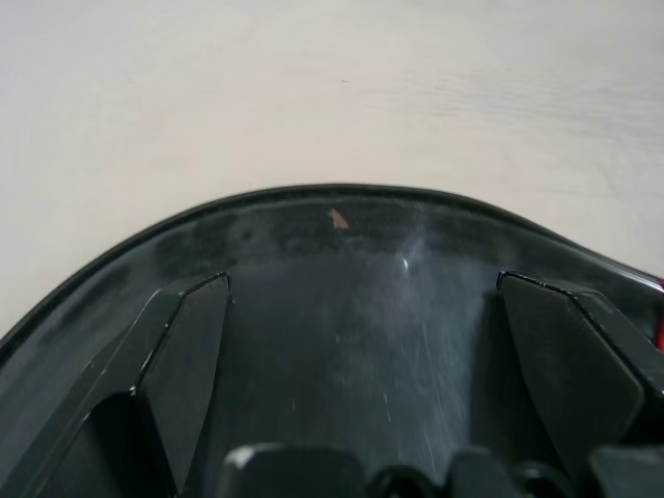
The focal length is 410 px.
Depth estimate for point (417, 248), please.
11.5 centimetres
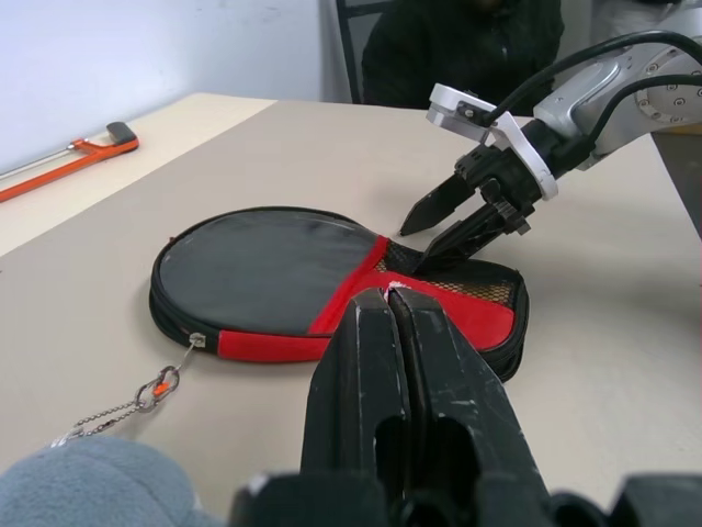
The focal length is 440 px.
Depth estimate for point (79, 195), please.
49.3 centimetres
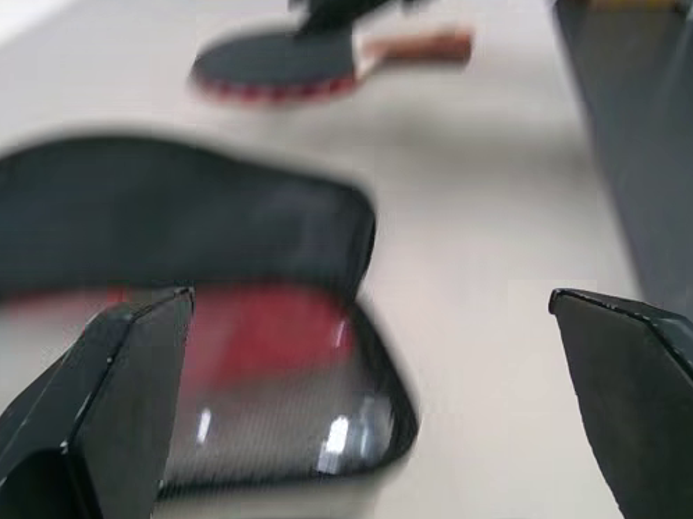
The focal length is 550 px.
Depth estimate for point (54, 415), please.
6.1 centimetres
